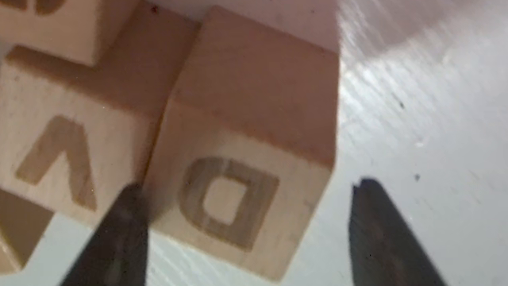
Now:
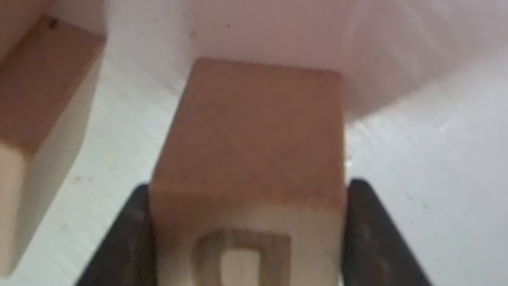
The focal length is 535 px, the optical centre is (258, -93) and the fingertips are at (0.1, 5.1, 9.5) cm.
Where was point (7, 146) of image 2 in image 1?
[135, 116]
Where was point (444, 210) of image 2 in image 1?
out of view
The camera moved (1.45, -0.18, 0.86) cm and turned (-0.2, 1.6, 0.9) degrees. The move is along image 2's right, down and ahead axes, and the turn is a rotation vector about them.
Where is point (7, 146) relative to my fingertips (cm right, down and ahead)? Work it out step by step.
Match in image 1: (135, 116)
Lens distortion: small
Corrected for the turn = (135, 116) rotated by (0.2, -1.6, -0.9) degrees = (123, 117)
Disparity in x = 123 - 7 = 116 px
Pixels from centre = 123 - 258 = -135 px
Depth = (focal length * move right - pixels from centre * move ahead) / disparity = (535 * 1.45 - (-135) * 0.86) / 116 = (775.75 - (-116.1)) / 116 = 891.85 / 116 = 7.7 cm
Right of the camera: about -3.6 cm
Down from the camera: about 3.2 cm
From the fingertips = (right, down, depth) - fingertips = (-3.6, 3.2, 7.7) - (0.1, 5.1, 9.5) = (-3.7, -1.9, -1.8) cm
If I closed now, would that point be between the fingertips? no
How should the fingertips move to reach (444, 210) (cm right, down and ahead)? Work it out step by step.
Match in image 1: out of view, so can't triangulate
Estimated depth: about 11.4 cm
Right of the camera: about 4.0 cm
Down from the camera: about 6.0 cm
From the fingertips = (right, down, depth) - fingertips = (4.0, 6.0, 11.4) - (0.1, 5.1, 9.5) = (3.9, 0.9, 1.9) cm
If I closed now, would that point be between the fingertips? maybe
